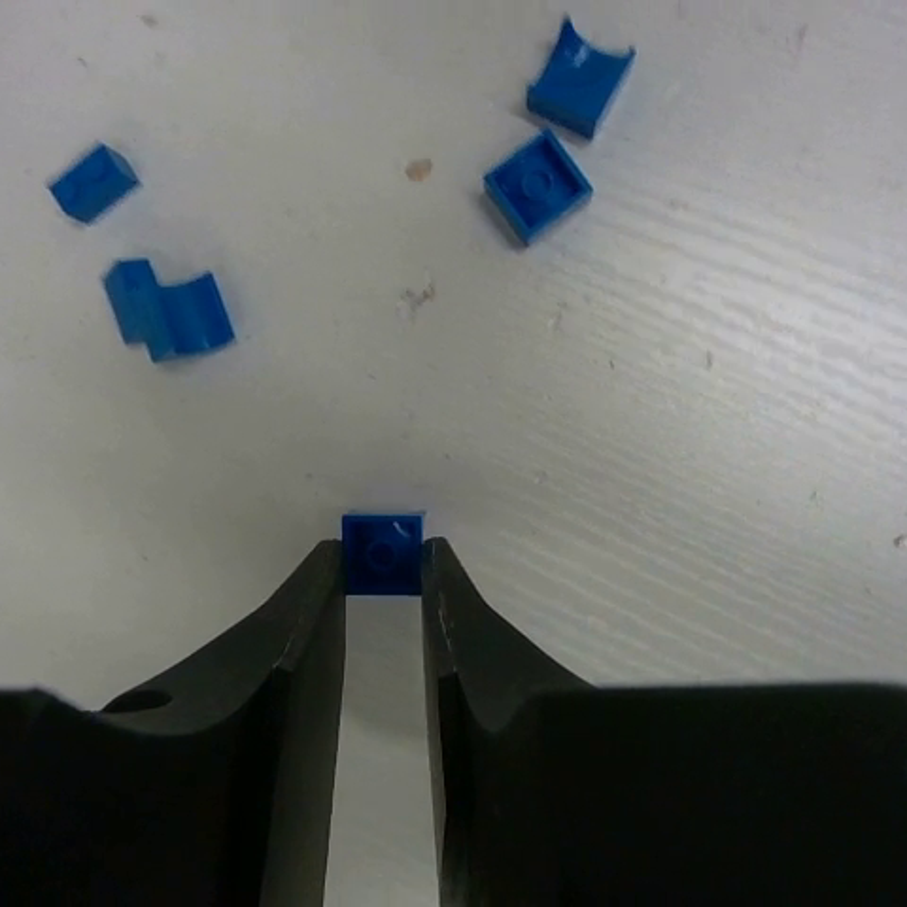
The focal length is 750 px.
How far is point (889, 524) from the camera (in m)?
0.148
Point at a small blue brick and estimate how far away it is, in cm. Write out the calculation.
Pixel: (382, 545)
Opposite edges: (382, 514), (382, 594)
Size in pixels = 594 - 514 = 80 px
Physical size ~ 1.6 cm
Depth = focal length * physical size / size in pixels = 750 * 1.6 / 80 = 15.0 cm
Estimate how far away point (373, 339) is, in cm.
16.1
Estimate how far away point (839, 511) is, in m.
0.149
